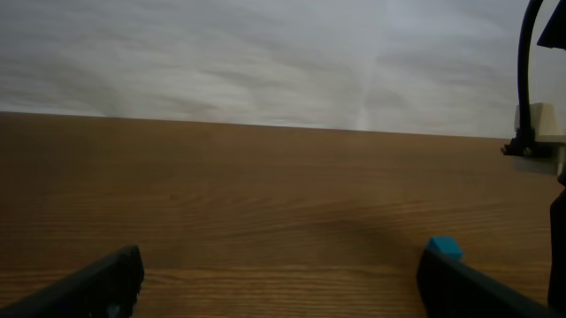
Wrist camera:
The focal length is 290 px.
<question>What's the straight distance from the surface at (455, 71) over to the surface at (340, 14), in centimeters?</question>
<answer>Around 29.0 centimeters.</answer>
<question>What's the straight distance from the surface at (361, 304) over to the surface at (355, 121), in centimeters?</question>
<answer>Around 45.1 centimeters.</answer>
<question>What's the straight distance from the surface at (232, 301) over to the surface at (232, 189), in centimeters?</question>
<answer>Around 17.9 centimeters.</answer>
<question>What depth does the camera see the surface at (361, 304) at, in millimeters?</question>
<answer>Looks like 280 millimeters.</answer>
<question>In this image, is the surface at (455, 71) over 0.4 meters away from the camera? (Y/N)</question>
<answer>Y</answer>
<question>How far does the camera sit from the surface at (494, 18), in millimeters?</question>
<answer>568 millimeters.</answer>
